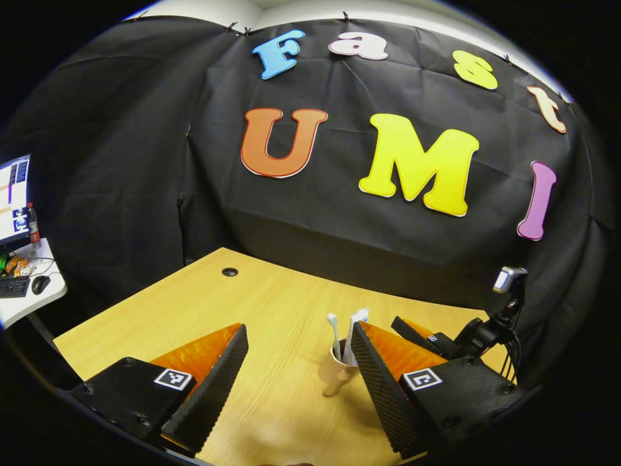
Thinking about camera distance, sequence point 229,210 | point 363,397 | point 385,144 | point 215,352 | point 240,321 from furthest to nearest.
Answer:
point 229,210, point 385,144, point 240,321, point 363,397, point 215,352

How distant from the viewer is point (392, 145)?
526 mm

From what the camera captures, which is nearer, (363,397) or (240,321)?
(363,397)

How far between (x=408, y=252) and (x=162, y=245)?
2.704ft

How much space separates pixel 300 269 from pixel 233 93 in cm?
76.4

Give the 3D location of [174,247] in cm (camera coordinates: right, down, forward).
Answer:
(-51.1, 5.9, 69.2)

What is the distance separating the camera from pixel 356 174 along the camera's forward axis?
57.7cm

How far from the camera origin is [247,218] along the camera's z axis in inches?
27.34

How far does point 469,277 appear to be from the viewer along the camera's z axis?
541 mm

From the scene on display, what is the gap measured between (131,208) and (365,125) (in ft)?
2.58

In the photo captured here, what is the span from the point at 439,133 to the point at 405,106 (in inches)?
5.20

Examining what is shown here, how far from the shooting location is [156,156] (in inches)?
21.22

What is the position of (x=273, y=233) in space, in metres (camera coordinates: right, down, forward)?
(-0.117, 0.000, 0.682)

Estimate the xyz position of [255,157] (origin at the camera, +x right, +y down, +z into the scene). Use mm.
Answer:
(-177, -281, 648)

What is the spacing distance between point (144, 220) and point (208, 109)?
0.50m

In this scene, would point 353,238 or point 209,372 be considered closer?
point 209,372

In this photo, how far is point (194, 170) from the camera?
0.67 metres

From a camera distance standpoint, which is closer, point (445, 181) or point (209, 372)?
point (209, 372)

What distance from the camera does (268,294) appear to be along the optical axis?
531mm

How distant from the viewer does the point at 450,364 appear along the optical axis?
0.211ft

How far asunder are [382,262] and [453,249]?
231 mm

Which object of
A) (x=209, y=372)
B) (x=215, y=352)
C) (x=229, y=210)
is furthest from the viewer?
(x=229, y=210)

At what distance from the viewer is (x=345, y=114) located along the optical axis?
1.805ft
